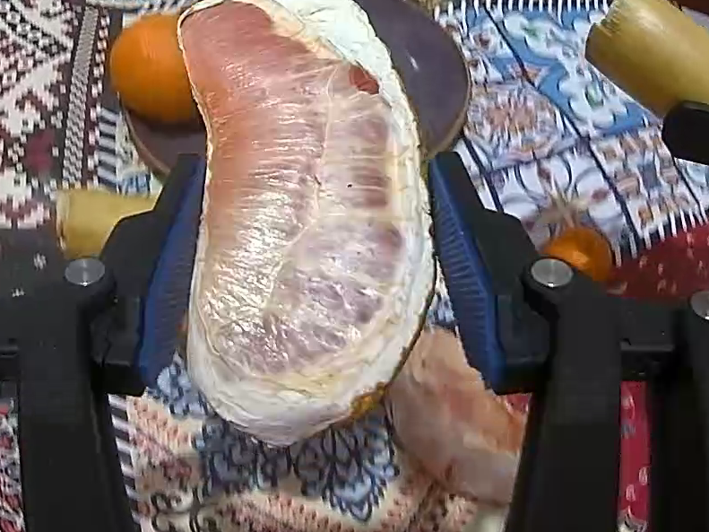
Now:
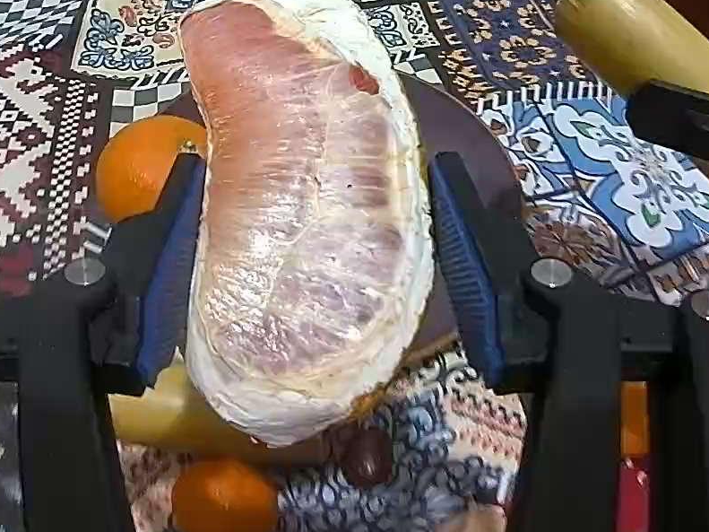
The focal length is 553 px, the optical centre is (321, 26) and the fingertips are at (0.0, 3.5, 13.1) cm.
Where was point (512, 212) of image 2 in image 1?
[465, 96]
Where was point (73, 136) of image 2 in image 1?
[90, 49]
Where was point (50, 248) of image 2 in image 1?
[71, 129]
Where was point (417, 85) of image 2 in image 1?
[383, 1]
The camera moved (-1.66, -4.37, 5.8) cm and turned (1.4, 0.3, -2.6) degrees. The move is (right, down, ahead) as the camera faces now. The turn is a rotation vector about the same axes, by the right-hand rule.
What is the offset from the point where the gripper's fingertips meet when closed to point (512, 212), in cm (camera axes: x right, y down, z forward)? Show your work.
Same point in image 1: (465, 96)
Lens distortion: too large to triangulate
Depth by eye: about 23.9 cm
Right of the camera: about 9.0 cm
Down from the camera: about 8.7 cm
From the fingertips = (right, down, depth) - fingertips = (9.0, 8.7, 23.9) - (0.0, 3.5, 13.1) = (9.0, 5.2, 10.8) cm
Would the fingertips close on that exact spot? no
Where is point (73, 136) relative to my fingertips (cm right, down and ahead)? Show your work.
Same point in image 1: (90, 49)
Lens distortion: too large to triangulate
Depth by eye: about 27.1 cm
Right of the camera: about -13.3 cm
Down from the camera: about 5.9 cm
From the fingertips = (right, down, depth) - fingertips = (-13.3, 5.9, 27.1) - (0.0, 3.5, 13.1) = (-13.3, 2.4, 14.0) cm
Would the fingertips close on that exact spot? no
